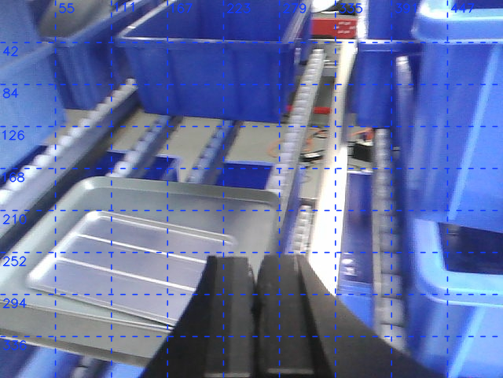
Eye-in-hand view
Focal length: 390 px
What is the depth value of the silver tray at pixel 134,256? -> 52.6 centimeters
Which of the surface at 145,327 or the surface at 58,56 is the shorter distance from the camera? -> The surface at 145,327
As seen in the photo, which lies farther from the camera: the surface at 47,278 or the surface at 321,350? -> The surface at 47,278
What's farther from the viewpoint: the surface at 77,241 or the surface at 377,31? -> The surface at 377,31
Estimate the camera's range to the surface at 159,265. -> 51.2 centimeters
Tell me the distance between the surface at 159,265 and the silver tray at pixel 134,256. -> 4.1 centimeters
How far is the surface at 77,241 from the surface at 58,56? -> 43.4 centimeters
